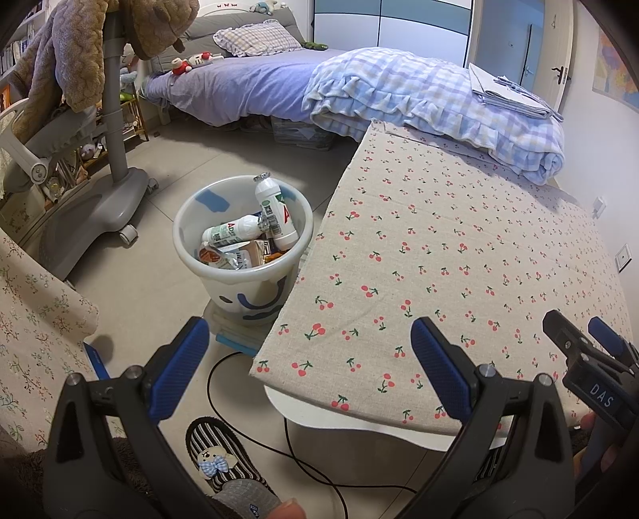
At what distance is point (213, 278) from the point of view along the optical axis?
0.250m

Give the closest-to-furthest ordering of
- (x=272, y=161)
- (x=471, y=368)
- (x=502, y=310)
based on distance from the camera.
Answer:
(x=471, y=368) → (x=502, y=310) → (x=272, y=161)

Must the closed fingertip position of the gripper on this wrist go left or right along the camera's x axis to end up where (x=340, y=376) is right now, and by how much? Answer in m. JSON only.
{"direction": "right", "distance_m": 0.025}

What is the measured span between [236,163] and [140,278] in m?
0.623

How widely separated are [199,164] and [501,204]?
1.099m

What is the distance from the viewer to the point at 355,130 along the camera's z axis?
2.124 ft

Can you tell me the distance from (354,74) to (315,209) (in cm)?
43.3

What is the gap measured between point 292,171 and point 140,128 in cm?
119.0

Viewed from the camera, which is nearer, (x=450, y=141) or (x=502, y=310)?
(x=502, y=310)

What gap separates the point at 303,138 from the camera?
1005mm

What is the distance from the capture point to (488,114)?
1.219ft

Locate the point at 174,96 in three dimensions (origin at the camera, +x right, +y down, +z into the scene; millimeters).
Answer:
(-728, -832, 982)

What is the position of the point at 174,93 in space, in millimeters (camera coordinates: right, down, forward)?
(-723, -844, 967)

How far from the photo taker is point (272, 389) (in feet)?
0.564

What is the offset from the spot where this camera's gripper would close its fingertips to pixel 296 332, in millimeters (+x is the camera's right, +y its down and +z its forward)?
(-11, 36, 74)

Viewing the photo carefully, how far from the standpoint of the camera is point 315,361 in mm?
186

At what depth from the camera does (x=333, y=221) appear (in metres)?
0.294

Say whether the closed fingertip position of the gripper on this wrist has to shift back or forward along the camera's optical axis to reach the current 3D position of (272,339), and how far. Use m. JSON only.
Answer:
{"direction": "forward", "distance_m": 0.069}

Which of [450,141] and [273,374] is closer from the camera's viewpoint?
[273,374]

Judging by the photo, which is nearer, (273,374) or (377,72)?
(273,374)

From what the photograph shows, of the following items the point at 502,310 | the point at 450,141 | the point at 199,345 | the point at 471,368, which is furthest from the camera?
the point at 450,141

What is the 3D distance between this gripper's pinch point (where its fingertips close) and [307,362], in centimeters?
7.8

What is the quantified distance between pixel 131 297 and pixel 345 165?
902mm

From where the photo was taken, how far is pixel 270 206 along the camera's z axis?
13.36 inches

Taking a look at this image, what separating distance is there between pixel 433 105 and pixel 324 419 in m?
0.588

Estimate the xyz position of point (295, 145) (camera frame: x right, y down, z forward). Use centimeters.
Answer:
(-6.5, -48.5, 105.8)

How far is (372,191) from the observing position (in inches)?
13.29
